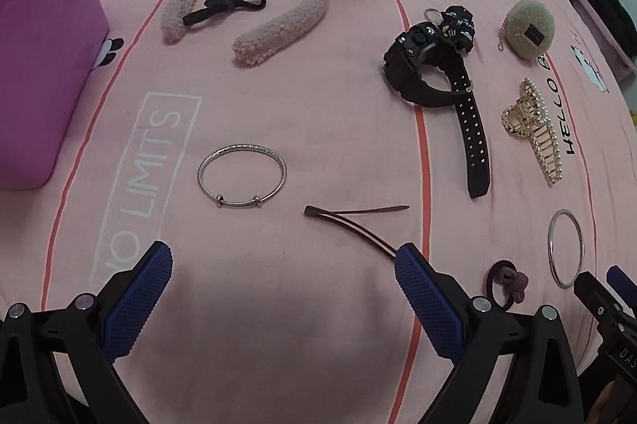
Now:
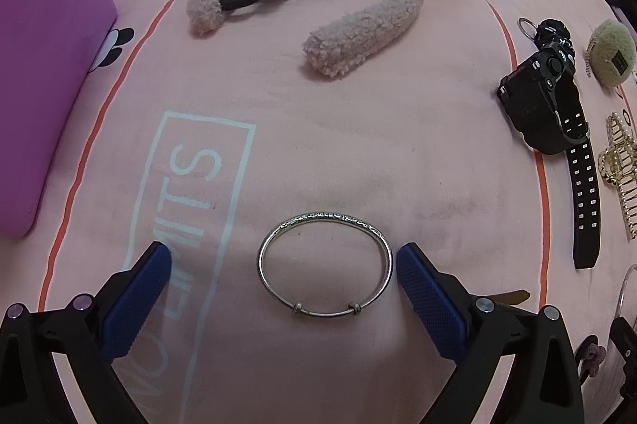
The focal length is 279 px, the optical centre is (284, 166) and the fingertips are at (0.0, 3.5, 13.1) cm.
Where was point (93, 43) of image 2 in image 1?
[92, 49]
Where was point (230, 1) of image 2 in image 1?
[189, 19]
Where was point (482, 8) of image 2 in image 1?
[388, 5]
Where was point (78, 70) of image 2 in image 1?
[82, 69]
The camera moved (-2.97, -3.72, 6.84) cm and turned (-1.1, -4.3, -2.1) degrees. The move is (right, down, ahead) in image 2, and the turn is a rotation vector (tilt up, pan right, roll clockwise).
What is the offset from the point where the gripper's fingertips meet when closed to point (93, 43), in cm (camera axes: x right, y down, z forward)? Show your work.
In image 1: (92, 49)
Lens distortion: too large to triangulate
Depth by eye ~ 15.0 cm
Right of the camera ~ -13.7 cm
Down from the camera ~ -8.8 cm
Offset = (right, down, depth) - fingertips = (-13.7, -8.8, 15.0) - (0.0, 3.5, 13.1) = (-13.7, -12.3, 1.9) cm
Would the fingertips close on that exact spot? no
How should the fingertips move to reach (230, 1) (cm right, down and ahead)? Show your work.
In image 1: (189, 19)
Lens distortion: too large to triangulate
Depth by eye ~ 14.3 cm
Right of the camera ~ -3.2 cm
Down from the camera ~ -9.9 cm
Offset = (right, down, depth) - fingertips = (-3.2, -9.9, 14.3) - (0.0, 3.5, 13.1) = (-3.2, -13.4, 1.2) cm
Would the fingertips close on that exact spot? no
